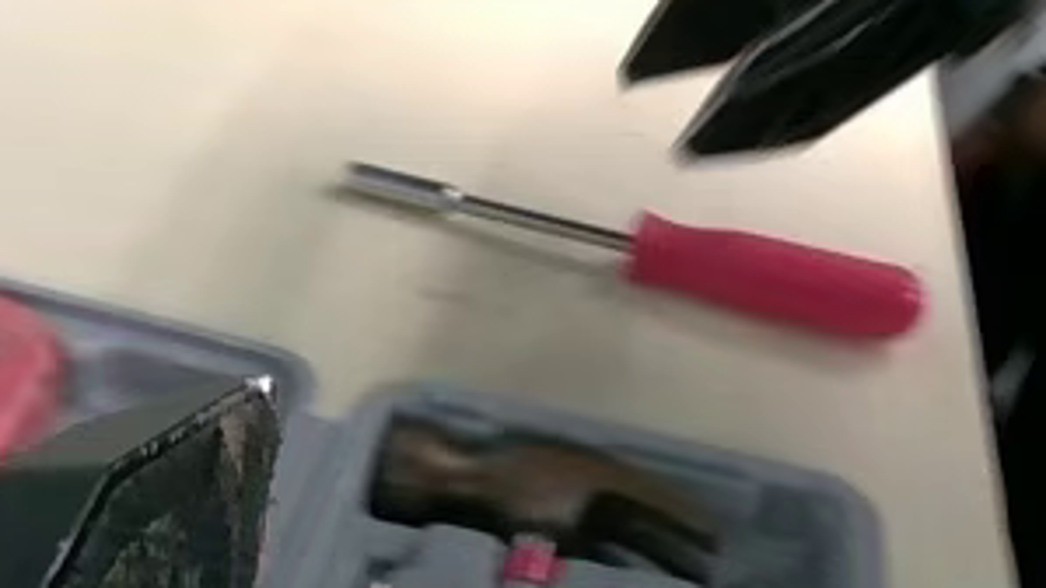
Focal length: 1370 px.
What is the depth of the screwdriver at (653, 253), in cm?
39.4
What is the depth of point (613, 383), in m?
0.351
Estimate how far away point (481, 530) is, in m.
0.278
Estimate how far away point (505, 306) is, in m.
0.369
